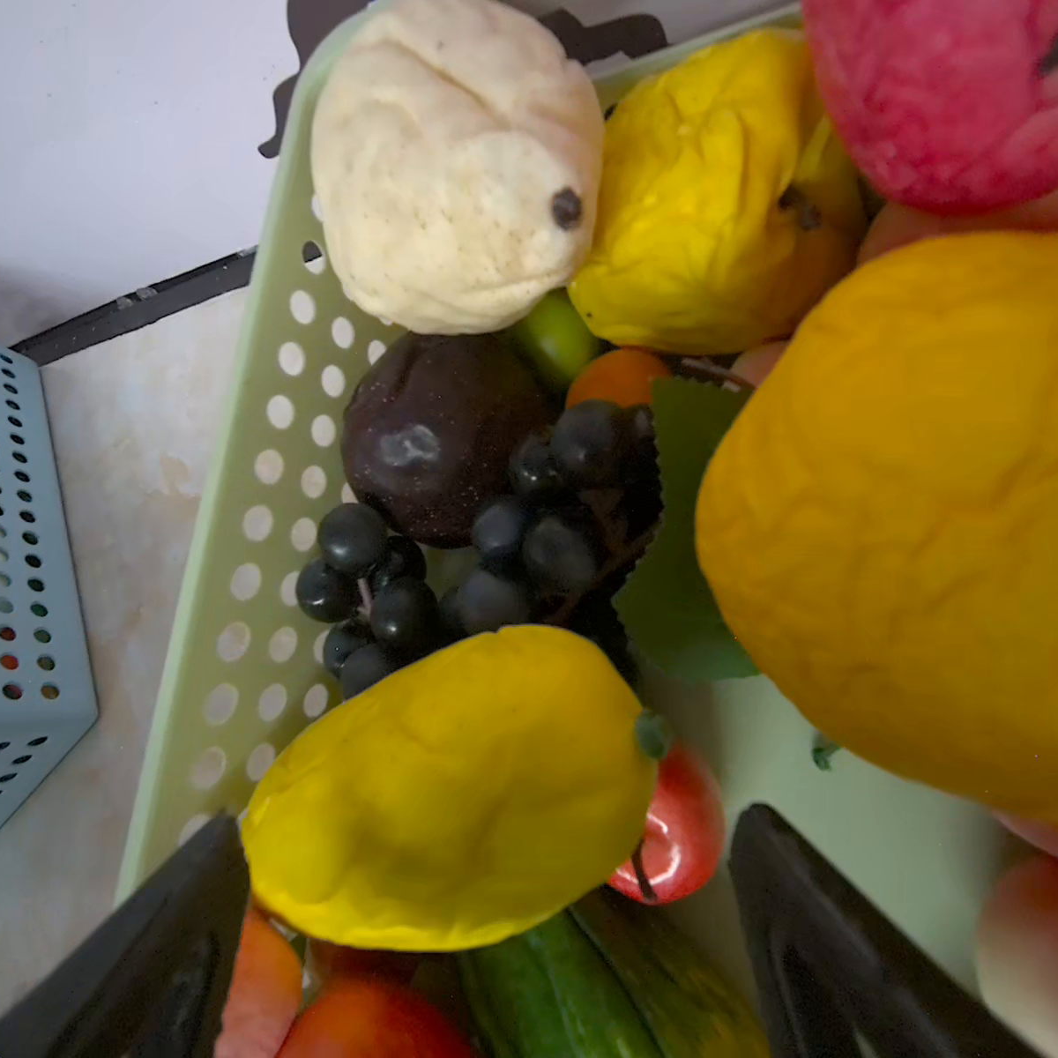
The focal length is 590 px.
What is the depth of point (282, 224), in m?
0.166
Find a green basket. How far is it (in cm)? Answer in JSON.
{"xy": [920, 846], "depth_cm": 12.8}
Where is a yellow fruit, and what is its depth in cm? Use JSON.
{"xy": [1026, 523], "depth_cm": 5.9}
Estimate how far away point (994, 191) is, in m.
0.088
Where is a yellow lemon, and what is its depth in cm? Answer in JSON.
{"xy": [456, 802], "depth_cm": 8.9}
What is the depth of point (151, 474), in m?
0.319
